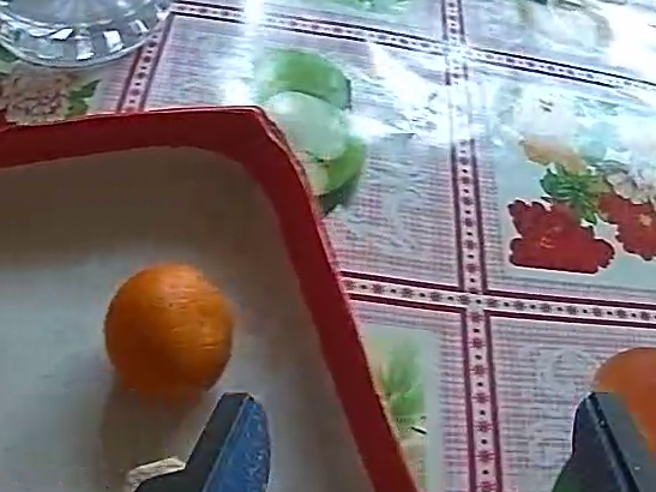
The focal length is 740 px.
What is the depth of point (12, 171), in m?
0.20
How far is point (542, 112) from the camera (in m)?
0.30
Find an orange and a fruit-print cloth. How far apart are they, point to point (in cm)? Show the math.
Orange: at (166, 323), depth ≈ 17.3 cm
Fruit-print cloth: at (546, 166), depth ≈ 28.4 cm
Difference across the image ≈ 12.1 cm
Depth difference = 28.4 − 17.3 = 11.1 cm
Total distance = √(difference across the image² + depth difference²) = √(12.1² + 11.1²) = 16.4 cm
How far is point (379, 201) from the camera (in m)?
0.25
